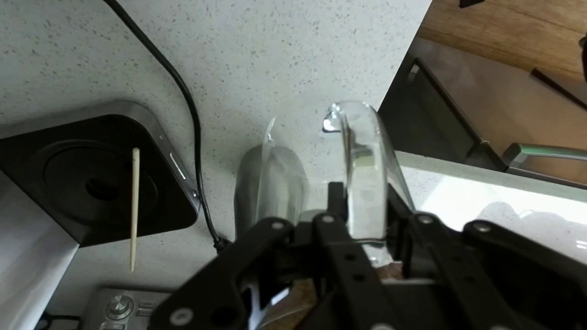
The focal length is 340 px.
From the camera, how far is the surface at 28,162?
roughly 34.8 centimetres

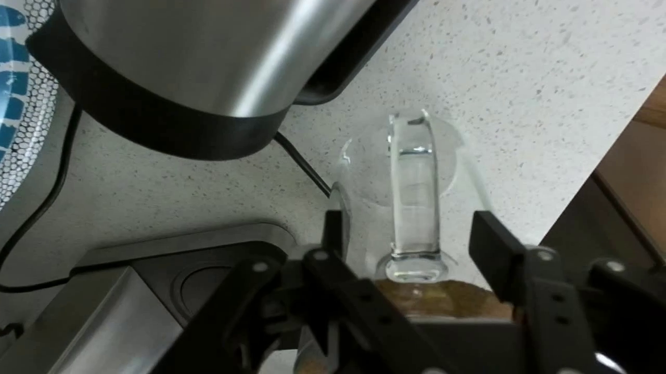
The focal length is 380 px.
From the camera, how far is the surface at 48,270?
roughly 46.6 centimetres

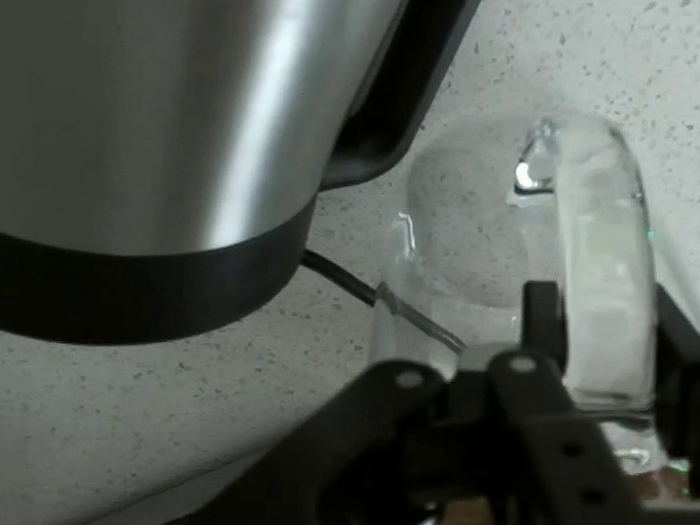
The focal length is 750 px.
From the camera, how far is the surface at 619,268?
roughly 15.5 centimetres

